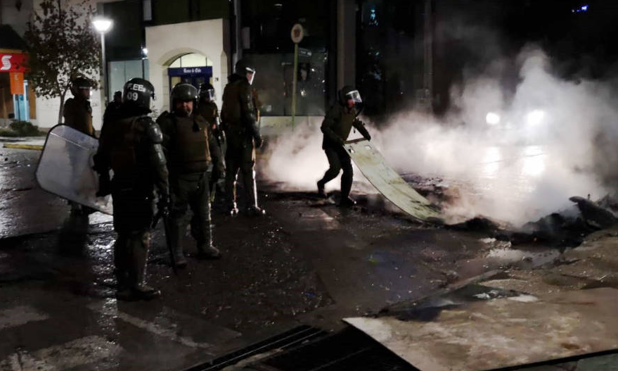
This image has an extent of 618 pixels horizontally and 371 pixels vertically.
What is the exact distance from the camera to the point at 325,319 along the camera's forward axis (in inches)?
191

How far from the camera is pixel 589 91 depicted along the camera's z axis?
14973mm

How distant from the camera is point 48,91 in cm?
2524

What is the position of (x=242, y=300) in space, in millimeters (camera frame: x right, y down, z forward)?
(-548, 956, 5204)

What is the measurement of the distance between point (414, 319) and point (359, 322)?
0.40 meters

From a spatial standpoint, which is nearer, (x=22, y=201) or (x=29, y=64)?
(x=22, y=201)

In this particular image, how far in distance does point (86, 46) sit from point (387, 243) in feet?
71.4

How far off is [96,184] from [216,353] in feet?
11.4

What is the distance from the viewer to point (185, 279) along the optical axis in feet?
18.7

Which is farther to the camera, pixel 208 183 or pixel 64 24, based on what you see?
pixel 64 24

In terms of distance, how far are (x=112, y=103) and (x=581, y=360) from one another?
585 cm

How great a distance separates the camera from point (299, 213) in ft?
28.8

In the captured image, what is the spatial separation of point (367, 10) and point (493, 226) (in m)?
16.7

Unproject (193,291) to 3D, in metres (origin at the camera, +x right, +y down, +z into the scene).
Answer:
(-1.00, 0.91, 5.42)

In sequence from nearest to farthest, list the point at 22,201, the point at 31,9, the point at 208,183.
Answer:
the point at 208,183 → the point at 22,201 → the point at 31,9

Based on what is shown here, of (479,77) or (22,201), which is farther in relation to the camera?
(479,77)

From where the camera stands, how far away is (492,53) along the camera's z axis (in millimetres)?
25222

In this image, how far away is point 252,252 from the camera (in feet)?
21.9

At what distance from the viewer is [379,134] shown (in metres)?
16.8

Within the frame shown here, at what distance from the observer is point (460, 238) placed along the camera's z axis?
7.34 metres

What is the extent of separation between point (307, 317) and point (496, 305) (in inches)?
56.7

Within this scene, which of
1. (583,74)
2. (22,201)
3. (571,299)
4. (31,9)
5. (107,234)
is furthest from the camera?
(31,9)

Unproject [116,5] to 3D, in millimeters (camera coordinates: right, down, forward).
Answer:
(-8426, -7842, 27452)
